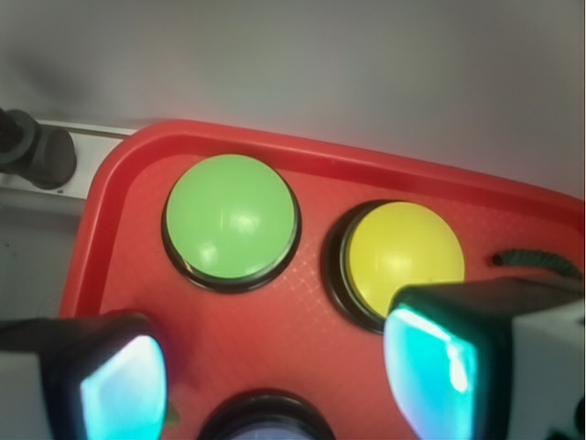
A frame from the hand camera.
[request] From the camera, how far is the yellow button near (403, 258)? Roughly is fine. Tell me briefly.
[reply] About 166 millimetres.
[request] Let me check the distance from the yellow button near (403, 258) to the green button near (232, 218). Roughly is fine. Tell me briefly.
[reply] Straight line: 97 millimetres.
[request] Give the depth of the green button near (232, 218) relative to the camera. Roughly is fine. Tell me briefly.
[reply] Looks like 162 millimetres.
[request] Checking: how far is the point at (124, 271) from my camera right now? Roughly is fine. Tell me briefly.
[reply] Roughly 183 millimetres from the viewpoint.
[request] What's the length of the vector from the point at (124, 271) to the point at (222, 176)? Roughly is fine. Tell me briefly.
[reply] roughly 86 millimetres
